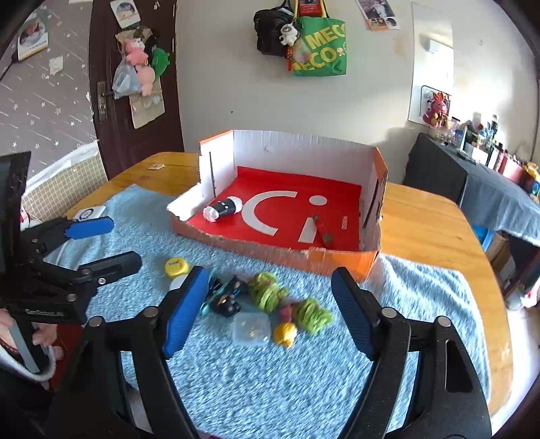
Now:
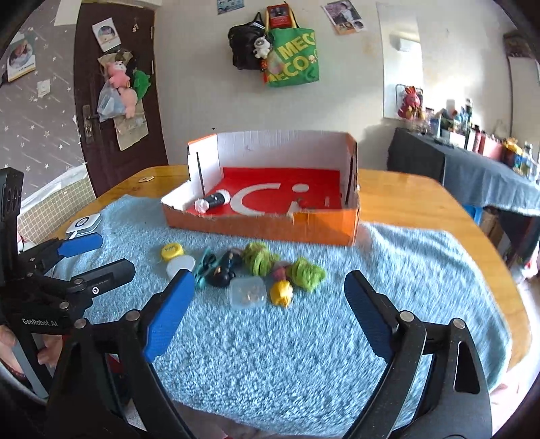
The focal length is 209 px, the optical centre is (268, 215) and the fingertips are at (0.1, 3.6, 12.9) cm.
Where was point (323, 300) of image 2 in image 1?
[325, 343]
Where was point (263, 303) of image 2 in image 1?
[266, 342]
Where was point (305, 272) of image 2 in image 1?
[312, 318]
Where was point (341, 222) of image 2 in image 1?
[357, 262]
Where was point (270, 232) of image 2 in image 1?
[280, 257]
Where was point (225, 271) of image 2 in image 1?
[230, 303]
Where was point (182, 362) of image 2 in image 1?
[183, 390]
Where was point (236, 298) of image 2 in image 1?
[239, 333]
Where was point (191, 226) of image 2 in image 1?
[198, 238]
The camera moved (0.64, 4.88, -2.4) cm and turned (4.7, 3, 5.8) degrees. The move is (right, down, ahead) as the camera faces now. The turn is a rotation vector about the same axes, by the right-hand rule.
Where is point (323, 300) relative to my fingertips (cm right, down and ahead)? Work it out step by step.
Match in image 1: (325, 343)
Lens distortion: too large to triangulate
Depth ~ 18.5 cm
Right of the camera ~ 5.3 cm
Down from the camera ~ 8.1 cm
From the fingertips = (right, down, depth) - fingertips = (5.3, 8.1, 18.5) - (0.1, 3.6, 12.9) = (5.2, 4.5, 5.6) cm
Between the fingers? no
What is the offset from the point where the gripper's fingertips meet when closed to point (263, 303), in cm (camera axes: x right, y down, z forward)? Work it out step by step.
Match in image 1: (266, 342)
Lens distortion: too large to triangulate
Depth ~ 18.0 cm
Right of the camera ~ -0.4 cm
Down from the camera ~ 8.1 cm
From the fingertips = (right, down, depth) - fingertips = (-0.4, 8.1, 18.0) - (0.1, 3.6, 12.9) = (-0.5, 4.5, 5.1) cm
Between the fingers? no
